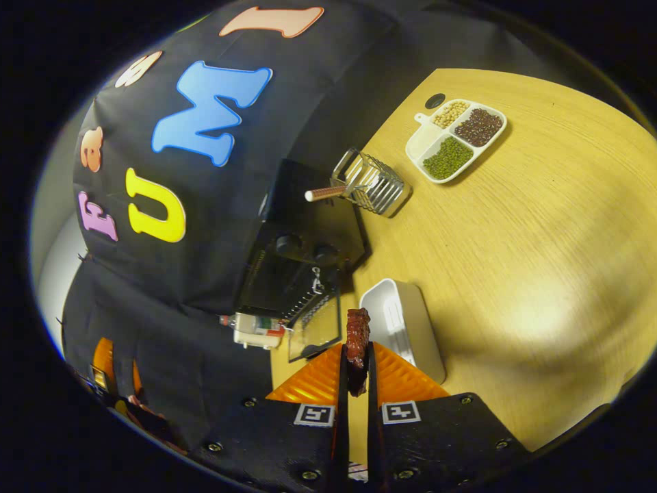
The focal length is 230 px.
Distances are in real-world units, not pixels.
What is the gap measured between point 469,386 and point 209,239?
2.738 feet

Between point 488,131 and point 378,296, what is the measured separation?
0.292 m

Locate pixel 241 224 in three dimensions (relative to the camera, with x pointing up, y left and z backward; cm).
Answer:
(8.3, 29.8, -70.4)

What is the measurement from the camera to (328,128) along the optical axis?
0.478 metres

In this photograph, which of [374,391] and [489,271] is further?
[489,271]

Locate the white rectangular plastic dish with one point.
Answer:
[403,329]

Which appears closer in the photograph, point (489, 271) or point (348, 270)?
point (489, 271)

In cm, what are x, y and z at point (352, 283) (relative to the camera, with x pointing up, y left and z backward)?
(-8.1, -4.4, -40.9)

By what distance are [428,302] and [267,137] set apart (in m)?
0.556

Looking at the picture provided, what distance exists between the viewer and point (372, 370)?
9.5 centimetres

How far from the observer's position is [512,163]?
0.162 m

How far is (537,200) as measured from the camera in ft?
0.433

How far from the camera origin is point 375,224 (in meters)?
0.387

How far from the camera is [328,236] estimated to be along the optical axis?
13.50 inches

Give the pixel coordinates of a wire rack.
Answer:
[374,185]

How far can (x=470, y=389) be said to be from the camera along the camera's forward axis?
0.136 meters

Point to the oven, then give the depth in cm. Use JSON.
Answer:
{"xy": [304, 257], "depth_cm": 35.9}

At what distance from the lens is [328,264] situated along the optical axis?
0.368 m

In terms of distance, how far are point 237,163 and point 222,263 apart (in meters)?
0.432

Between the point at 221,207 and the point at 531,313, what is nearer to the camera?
the point at 531,313
